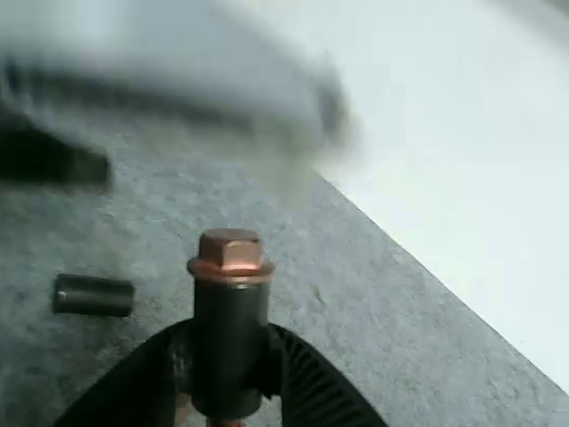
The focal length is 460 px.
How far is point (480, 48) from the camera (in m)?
0.361
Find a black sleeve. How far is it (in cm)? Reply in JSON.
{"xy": [228, 321], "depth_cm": 10.9}
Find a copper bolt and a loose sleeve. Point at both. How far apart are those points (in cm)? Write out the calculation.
Copper bolt: at (230, 256), depth ≈ 11.0 cm
Loose sleeve: at (93, 296), depth ≈ 20.4 cm
Offset in the image plane ≈ 6.9 cm
Depth offset = 20.4 - 11.0 = 9.4 cm
Total distance = sqrt(offset in the image plane^2 + depth offset^2) = sqrt(6.9^2 + 9.4^2) = 11.7 cm
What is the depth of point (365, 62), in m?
0.410
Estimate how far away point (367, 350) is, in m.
0.297
